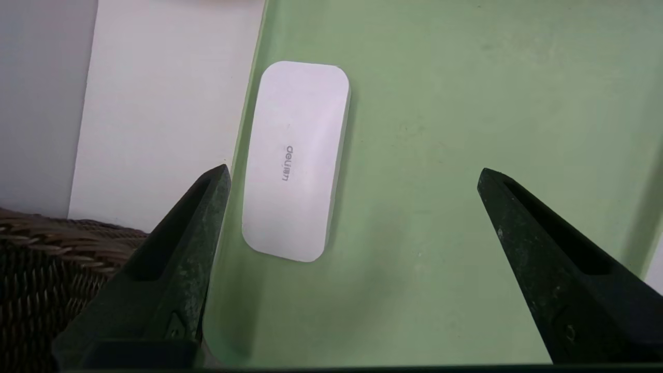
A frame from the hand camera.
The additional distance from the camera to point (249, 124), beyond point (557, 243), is 6.6 in.
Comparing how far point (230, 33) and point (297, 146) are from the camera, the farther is point (230, 33).
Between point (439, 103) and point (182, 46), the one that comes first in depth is point (439, 103).
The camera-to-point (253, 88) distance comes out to 9.9 in.
